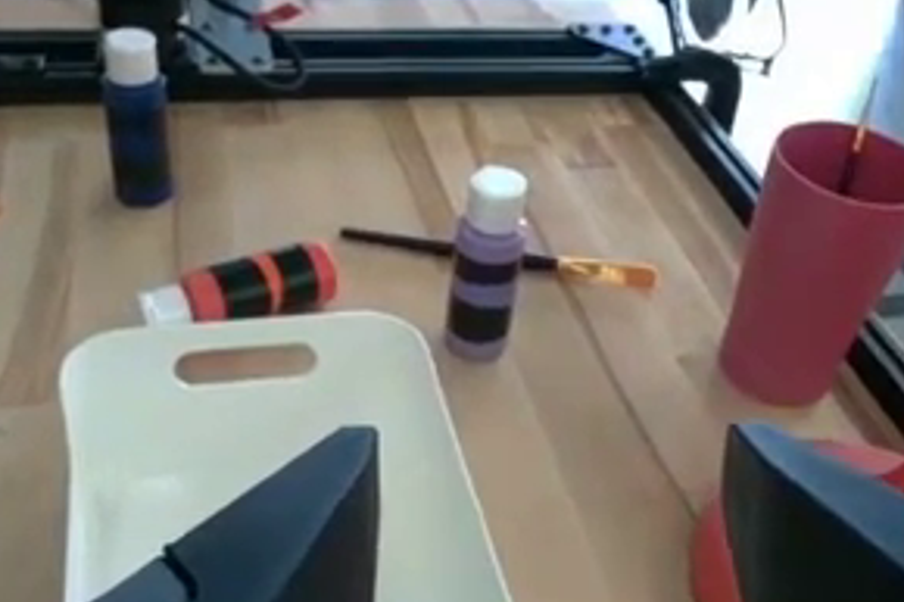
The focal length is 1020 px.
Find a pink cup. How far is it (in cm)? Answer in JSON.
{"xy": [827, 238], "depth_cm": 45.5}
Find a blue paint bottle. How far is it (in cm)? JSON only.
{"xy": [132, 82], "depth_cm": 54.8}
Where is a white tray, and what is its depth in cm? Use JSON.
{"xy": [176, 441], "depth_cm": 42.4}
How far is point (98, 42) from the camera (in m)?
0.701
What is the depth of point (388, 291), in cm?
55.7
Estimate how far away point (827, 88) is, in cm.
286.4
